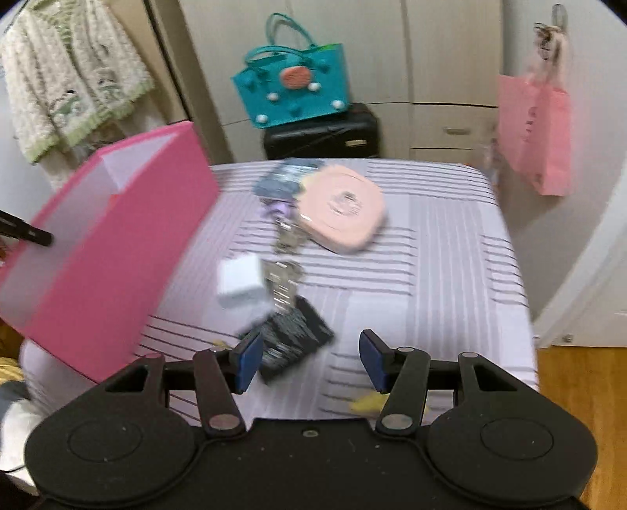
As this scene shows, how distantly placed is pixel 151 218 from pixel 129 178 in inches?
8.18

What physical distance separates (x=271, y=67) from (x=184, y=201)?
60.3 cm

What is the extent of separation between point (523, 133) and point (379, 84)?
49.4 centimetres

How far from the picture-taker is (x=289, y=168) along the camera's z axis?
1.172ft

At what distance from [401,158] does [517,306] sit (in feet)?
3.192

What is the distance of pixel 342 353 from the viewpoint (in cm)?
20.6

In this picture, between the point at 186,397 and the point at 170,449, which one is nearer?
the point at 170,449

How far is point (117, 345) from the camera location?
0.695 ft

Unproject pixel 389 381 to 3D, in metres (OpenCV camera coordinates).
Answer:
(0.028, 0.038, 0.094)

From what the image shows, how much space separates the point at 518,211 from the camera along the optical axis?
782mm

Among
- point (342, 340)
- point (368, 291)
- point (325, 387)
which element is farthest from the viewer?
point (368, 291)

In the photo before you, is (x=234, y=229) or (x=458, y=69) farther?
(x=458, y=69)

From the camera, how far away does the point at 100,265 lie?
190 millimetres

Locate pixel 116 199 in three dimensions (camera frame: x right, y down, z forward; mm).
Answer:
(-161, -61, 201)

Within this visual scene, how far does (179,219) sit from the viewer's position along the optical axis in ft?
0.945

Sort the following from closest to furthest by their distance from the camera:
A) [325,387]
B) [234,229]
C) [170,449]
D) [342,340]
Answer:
[170,449], [325,387], [342,340], [234,229]

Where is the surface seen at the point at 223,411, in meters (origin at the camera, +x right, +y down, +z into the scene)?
(-0.020, 0.032, 0.060)

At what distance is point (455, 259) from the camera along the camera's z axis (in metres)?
0.240

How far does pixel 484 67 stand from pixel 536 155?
447mm

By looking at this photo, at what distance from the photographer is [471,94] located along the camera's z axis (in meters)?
0.767

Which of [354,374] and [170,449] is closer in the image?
[170,449]

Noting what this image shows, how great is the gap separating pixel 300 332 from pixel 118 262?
0.538 ft

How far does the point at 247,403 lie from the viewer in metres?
0.192
